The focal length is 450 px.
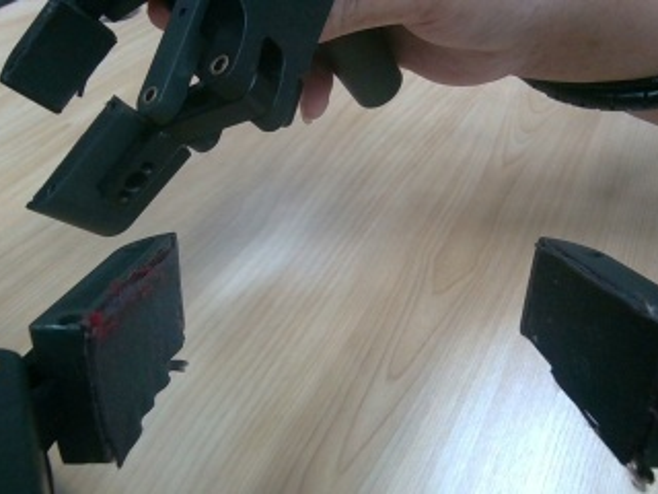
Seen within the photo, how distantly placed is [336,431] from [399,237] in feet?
0.398

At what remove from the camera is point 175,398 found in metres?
0.206

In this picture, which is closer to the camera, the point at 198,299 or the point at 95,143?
the point at 95,143

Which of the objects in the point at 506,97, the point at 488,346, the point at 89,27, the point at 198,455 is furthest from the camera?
the point at 506,97

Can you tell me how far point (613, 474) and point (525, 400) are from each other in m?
0.045

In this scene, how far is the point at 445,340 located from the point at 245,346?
0.338ft

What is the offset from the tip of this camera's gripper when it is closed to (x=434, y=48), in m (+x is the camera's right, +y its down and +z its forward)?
(0.036, -0.085, 0.061)

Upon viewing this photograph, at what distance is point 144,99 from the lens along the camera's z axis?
10.7 cm

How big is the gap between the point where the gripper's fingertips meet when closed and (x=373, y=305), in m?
0.134

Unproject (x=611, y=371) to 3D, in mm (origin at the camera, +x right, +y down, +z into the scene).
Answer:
(48, 21, 77)

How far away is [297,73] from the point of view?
11.0cm

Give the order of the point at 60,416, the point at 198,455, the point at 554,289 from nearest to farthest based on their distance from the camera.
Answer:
the point at 60,416 < the point at 554,289 < the point at 198,455

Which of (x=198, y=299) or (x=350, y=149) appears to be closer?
(x=198, y=299)

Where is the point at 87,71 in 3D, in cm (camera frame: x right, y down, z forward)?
(-9.7, -7.1, 17.5)

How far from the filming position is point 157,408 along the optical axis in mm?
202

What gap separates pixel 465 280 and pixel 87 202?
0.204 metres

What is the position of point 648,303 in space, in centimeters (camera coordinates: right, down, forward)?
(5.0, 0.9, 7.1)

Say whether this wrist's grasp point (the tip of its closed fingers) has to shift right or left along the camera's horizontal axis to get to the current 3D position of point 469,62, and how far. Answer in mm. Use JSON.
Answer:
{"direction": "right", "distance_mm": 50}

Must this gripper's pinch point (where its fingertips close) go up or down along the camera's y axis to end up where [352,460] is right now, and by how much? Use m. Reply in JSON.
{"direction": "down", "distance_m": 0.086}

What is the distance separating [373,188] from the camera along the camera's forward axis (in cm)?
29.8

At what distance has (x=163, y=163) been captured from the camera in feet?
0.389

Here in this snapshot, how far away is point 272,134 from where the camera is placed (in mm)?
324

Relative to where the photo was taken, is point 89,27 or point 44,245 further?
point 44,245

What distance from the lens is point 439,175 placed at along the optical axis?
0.310 meters

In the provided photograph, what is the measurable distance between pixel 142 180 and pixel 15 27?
40.0 centimetres

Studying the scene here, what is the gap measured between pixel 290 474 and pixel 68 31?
198 millimetres

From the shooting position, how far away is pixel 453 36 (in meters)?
0.156
